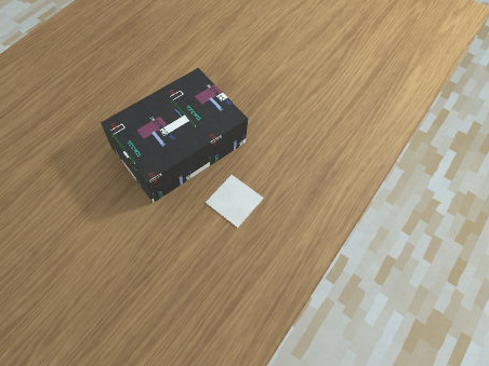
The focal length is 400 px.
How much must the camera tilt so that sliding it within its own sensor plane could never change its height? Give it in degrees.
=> 27
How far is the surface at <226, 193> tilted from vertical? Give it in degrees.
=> 90
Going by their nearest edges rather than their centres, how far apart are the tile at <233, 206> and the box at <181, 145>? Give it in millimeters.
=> 27
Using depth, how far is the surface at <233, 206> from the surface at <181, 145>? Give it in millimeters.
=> 100
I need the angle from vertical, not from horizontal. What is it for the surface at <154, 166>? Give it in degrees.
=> 90
